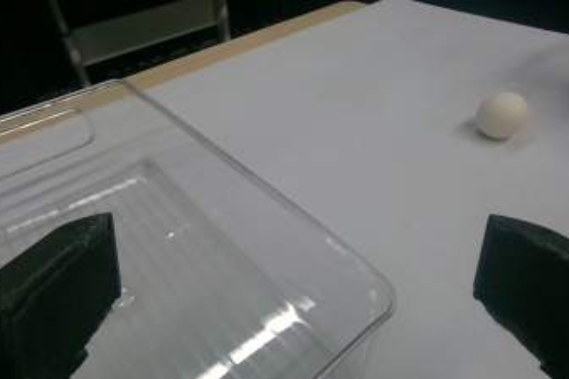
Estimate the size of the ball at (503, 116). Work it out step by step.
True span ~ 4.0 cm
Opposite edges: (485, 98), (518, 132)
Span in the image = sqrt((518 - 485)**2 + (132 - 98)**2) = 47 px
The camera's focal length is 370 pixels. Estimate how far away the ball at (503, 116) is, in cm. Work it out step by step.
Distance = focal length * true span / span in the image = 370 * 4.0 / 47 = 31.5 cm
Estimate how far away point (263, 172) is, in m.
0.323
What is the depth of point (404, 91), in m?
0.416
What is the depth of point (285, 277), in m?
0.241
